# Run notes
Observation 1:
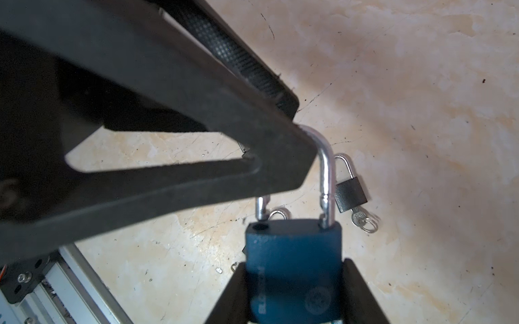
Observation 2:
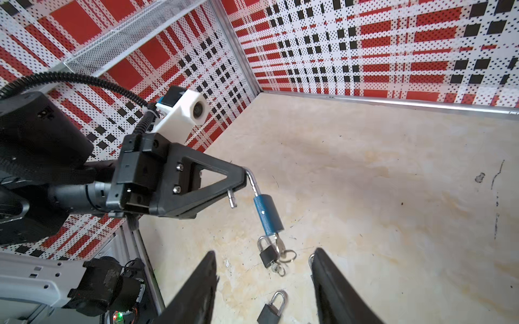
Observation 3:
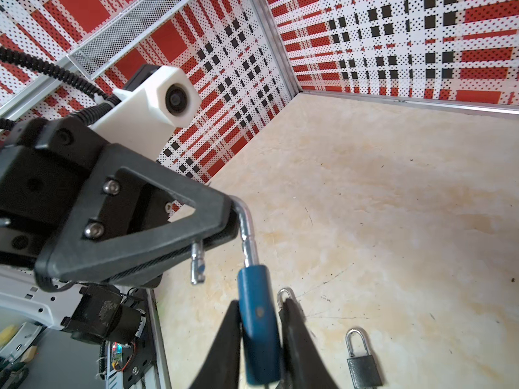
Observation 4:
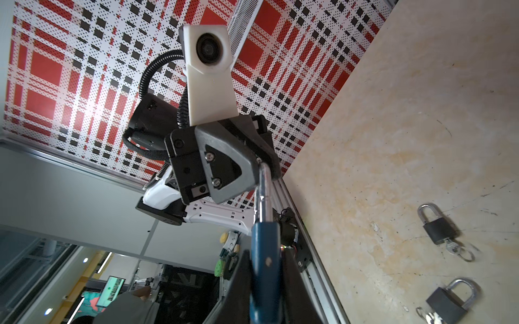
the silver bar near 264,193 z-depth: 9.3 cm
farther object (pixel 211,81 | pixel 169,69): Pixel 169,69
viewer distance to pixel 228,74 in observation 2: 80.8 cm
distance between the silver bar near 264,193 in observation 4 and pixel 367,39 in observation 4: 82.9 cm
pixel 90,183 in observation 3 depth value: 11.0 cm
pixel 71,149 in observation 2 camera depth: 16.9 cm
